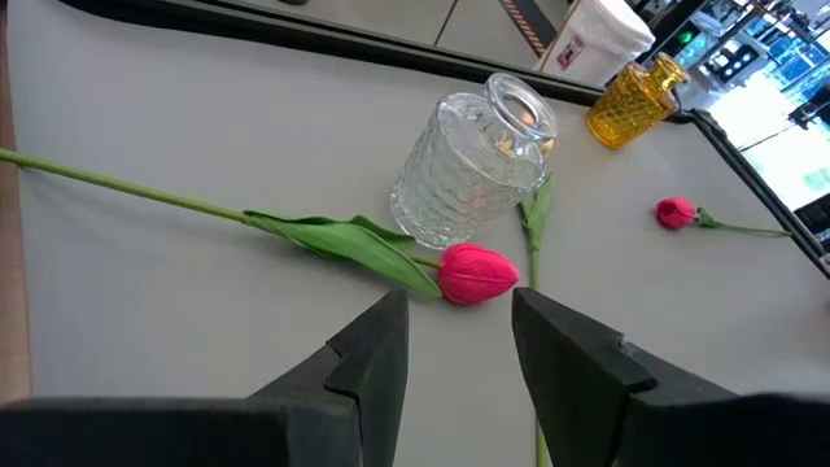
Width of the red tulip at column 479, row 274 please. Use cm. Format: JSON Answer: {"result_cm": 4.5}
